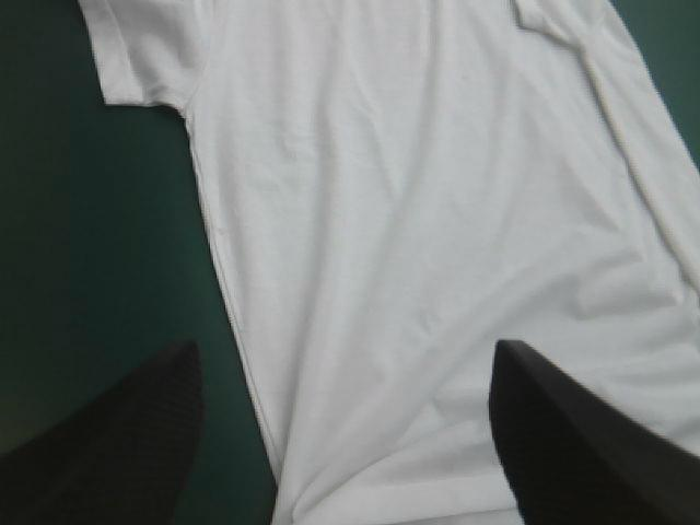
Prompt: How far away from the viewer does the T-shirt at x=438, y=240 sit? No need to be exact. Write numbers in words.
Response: sixteen inches

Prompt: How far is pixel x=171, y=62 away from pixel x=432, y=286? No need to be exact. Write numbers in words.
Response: ten inches

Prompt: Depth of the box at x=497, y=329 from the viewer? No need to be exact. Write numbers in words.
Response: no box in view

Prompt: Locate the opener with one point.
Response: not in view

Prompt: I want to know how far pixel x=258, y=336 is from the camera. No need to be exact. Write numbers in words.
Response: fourteen inches

